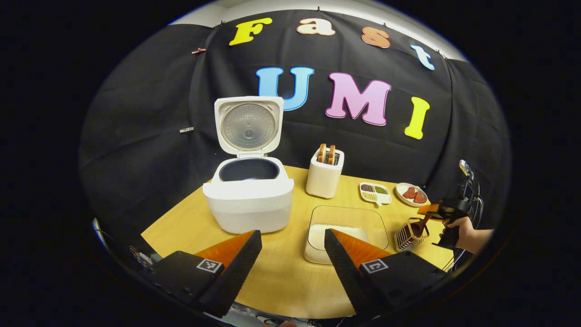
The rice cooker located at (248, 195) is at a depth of 0.290 m.
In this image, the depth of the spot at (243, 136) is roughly 0.493 m.
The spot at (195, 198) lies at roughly 0.486 m from the camera.
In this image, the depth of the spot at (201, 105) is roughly 0.726 m.
